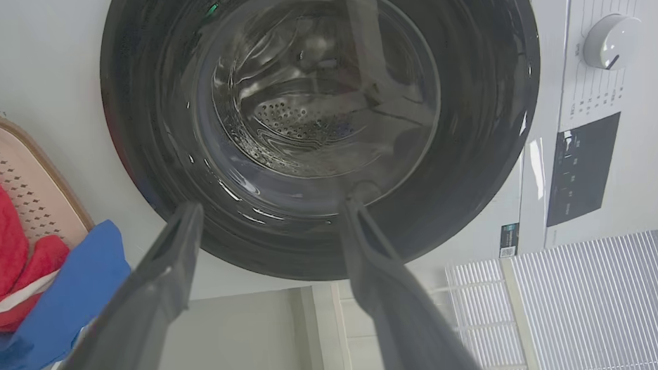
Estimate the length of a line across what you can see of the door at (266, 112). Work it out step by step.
Real size: about 49.1 cm
Edges: (105, 112), (533, 112)
Size in pixels = 533 - 105 = 428 px
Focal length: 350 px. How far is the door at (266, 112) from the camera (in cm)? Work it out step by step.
Depth = focal length * real size / size in pixels = 350 * 49.1 / 428 = 40.2 cm
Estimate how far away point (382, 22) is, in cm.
37.6
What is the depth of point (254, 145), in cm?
50.7
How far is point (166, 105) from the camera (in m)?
0.42
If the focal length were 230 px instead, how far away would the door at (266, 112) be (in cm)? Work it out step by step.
Depth = focal length * real size / size in pixels = 230 * 49.1 / 428 = 26.4 cm
